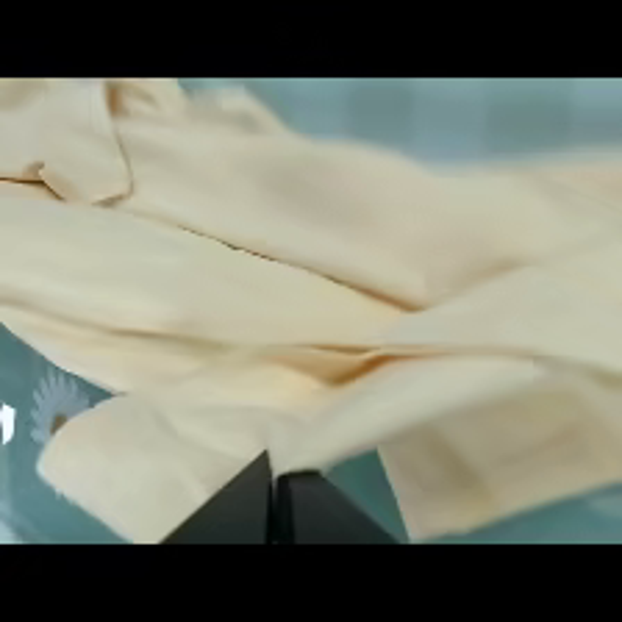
Pixel [437, 151] sits 32.2cm from the camera.
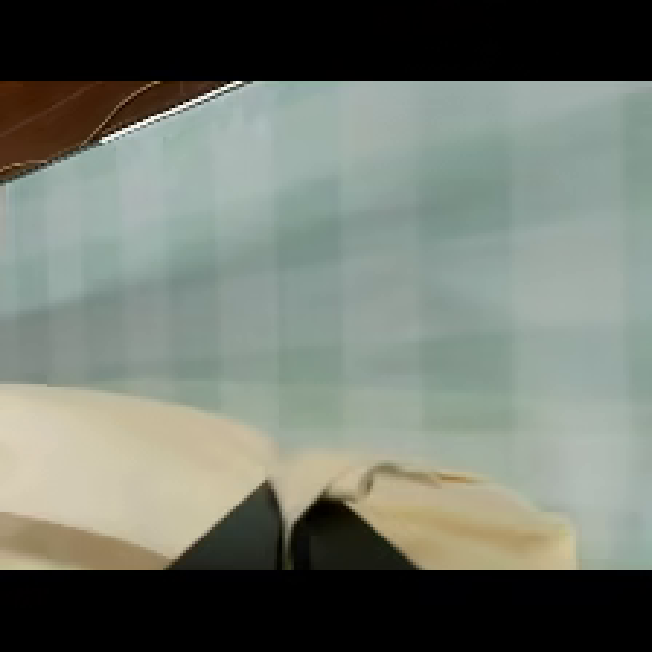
Pixel [406, 336] sits 29.2cm from the camera.
